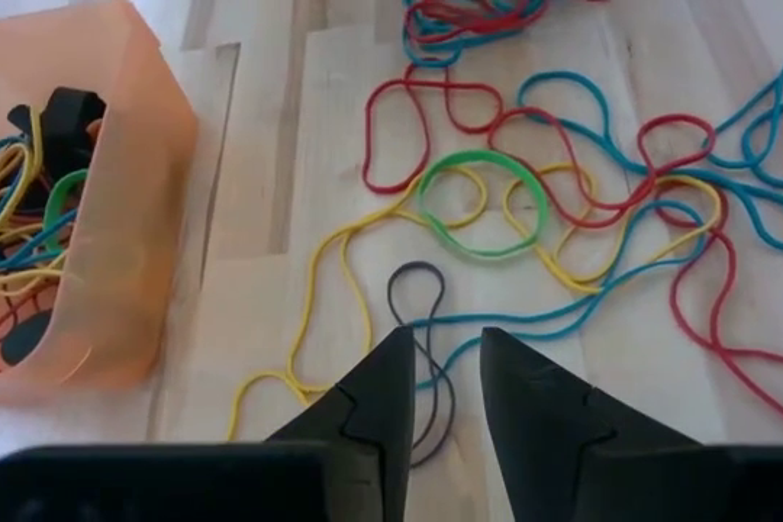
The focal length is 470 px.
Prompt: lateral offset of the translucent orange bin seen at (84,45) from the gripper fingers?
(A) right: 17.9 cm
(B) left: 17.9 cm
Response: (B)

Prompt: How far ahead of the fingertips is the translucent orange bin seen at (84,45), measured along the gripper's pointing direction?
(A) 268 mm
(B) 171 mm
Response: (B)

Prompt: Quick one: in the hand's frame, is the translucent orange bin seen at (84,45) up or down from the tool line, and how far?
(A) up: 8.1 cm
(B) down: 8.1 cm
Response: (A)

